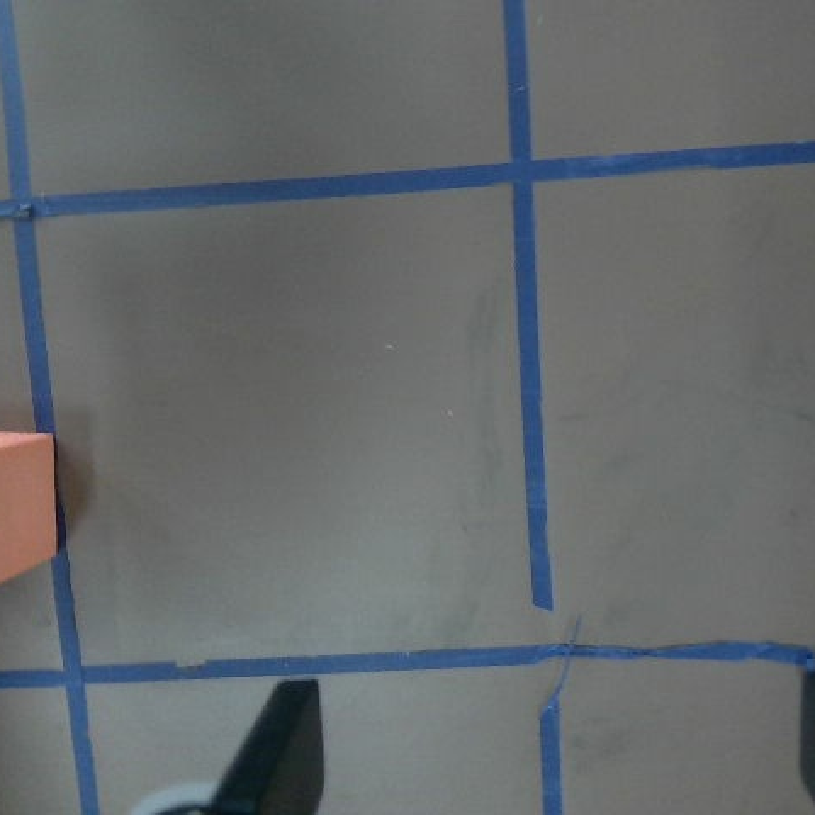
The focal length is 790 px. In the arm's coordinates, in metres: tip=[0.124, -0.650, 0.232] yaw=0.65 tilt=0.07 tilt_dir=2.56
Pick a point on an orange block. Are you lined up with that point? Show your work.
Orange block: at (2, 471)
Where the gripper would land: (537, 509)
Offset right in the picture ≈ -0.243 m
Offset up in the picture ≈ 0.029 m
Picture right, in the arm's axes = (cos(yaw), sin(yaw)) = (cos(0.65), sin(0.65)) = (0.796, 0.605)
Picture up, in the arm's axes = (-sin(yaw), cos(yaw)) = (-0.605, 0.796)
Move = offset right × picture right + offset up × picture up = -0.243 × (0.796, 0.605) + 0.029 × (-0.605, 0.796) = (-0.211, -0.124) m
Target = tip + move = (0.124, -0.650) + (-0.211, -0.124) = (-0.087, -0.774) m
Length of the move = √((-0.211)² + (-0.124)²) = 0.245 m
Lined up (within 0.02 m)? 0.245 ≥ 0.02, so no
